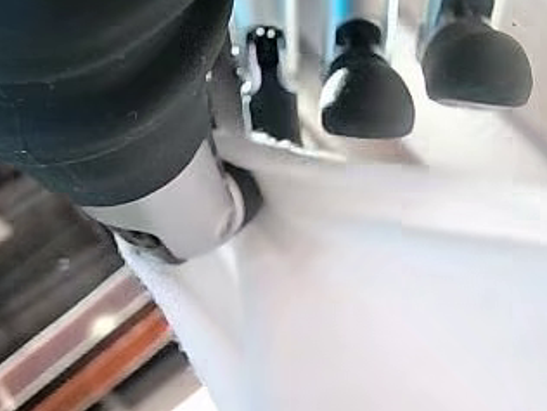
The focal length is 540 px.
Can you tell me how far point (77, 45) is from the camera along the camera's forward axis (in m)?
0.061

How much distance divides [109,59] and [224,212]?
0.068 m

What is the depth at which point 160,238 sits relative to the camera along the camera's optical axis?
125 millimetres

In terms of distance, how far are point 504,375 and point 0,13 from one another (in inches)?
5.92

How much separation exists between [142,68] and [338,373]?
0.105 meters

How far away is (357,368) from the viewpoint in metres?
0.151

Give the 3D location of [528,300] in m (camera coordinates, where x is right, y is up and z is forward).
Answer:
(0.073, -0.027, 0.159)

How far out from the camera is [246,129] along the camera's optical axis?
0.542ft

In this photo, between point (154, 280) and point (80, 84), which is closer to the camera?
point (80, 84)

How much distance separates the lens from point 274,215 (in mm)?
158

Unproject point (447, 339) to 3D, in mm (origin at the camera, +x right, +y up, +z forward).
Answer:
(49, -37, 156)

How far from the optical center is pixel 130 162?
91 mm

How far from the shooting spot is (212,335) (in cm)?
15.2

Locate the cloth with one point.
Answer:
(516, 356)

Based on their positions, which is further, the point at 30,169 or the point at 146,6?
the point at 30,169

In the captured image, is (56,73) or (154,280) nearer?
(56,73)

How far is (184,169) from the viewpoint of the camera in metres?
0.104

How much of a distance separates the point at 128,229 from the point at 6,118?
49 mm
